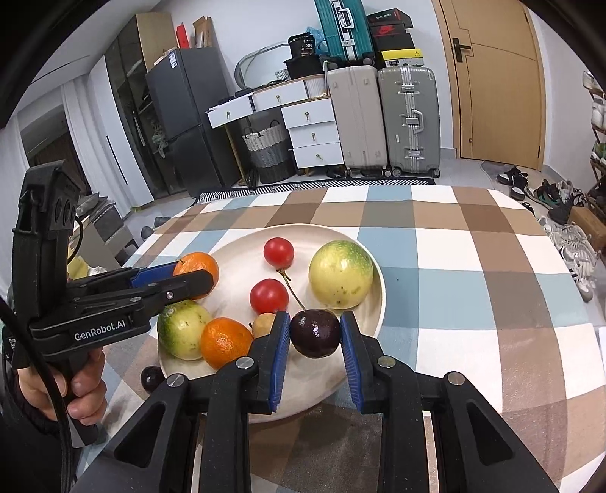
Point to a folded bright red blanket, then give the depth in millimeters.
I'd need a view that shows the folded bright red blanket, and this one doesn't.

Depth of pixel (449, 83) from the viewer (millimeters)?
1379 mm

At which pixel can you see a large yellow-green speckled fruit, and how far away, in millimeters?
(341, 273), 164 mm

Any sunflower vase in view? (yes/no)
No

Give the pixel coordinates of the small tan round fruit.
(264, 324)

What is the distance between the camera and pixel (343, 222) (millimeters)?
302 mm

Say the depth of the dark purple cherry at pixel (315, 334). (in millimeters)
114 mm

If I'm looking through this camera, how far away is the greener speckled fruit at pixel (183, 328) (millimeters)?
155 mm

